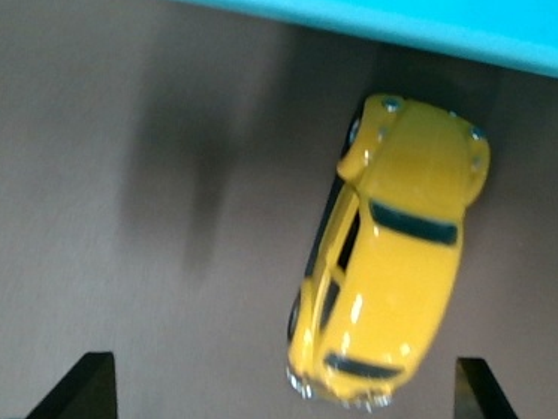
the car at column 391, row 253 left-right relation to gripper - right
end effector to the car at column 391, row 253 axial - 2 cm
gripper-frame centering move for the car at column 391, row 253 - 3 cm to the right, 3 cm up
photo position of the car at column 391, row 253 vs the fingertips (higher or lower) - higher
